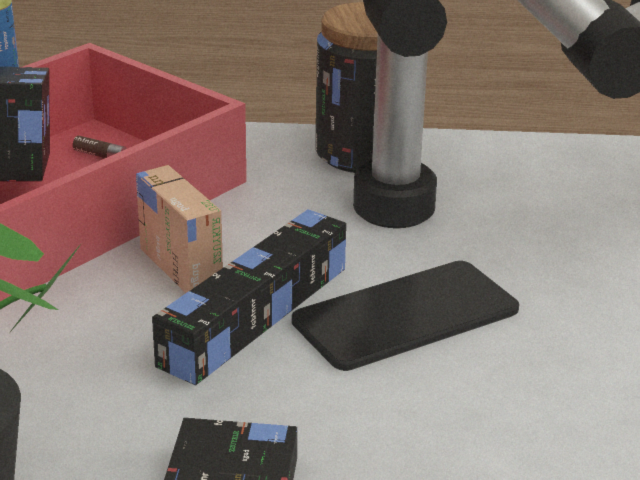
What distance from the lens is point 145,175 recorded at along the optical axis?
97.5cm

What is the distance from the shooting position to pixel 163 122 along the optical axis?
1145mm

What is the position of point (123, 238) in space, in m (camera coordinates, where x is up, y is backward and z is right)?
(0.001, -1.018, -0.157)

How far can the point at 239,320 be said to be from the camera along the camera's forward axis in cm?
88.1

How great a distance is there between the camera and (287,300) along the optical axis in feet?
3.05

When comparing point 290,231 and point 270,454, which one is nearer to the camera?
point 270,454

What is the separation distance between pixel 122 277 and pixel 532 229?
1.105ft

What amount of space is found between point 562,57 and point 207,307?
7.744 feet

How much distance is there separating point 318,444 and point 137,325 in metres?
0.18

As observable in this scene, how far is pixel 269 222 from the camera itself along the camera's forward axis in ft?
3.46

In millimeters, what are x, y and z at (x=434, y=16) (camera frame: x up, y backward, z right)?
(169, -961, 86)

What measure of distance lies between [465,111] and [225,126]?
70.47 inches

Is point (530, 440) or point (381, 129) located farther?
point (381, 129)

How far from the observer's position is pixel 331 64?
1086 millimetres

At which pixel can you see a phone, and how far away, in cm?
(403, 314), 92.5 cm

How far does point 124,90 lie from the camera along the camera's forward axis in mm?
1165

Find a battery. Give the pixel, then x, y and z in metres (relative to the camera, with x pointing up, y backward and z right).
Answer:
(96, 147), at (0.082, -1.136, -0.199)

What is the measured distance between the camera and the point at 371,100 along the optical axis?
1.09m
